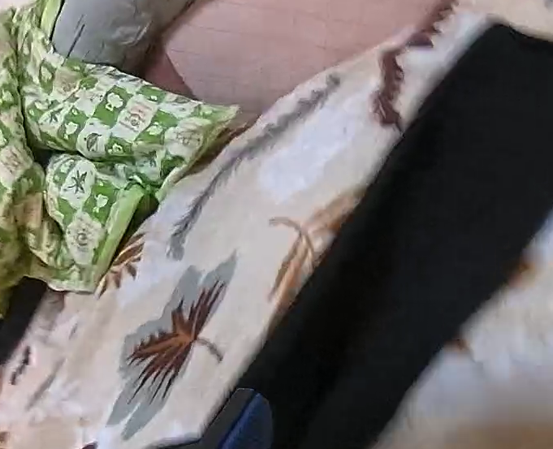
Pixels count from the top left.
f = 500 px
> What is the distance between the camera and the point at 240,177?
Depth: 46 cm.
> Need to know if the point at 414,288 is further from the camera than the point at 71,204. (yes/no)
No.
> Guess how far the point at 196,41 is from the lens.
About 57 cm from the camera.
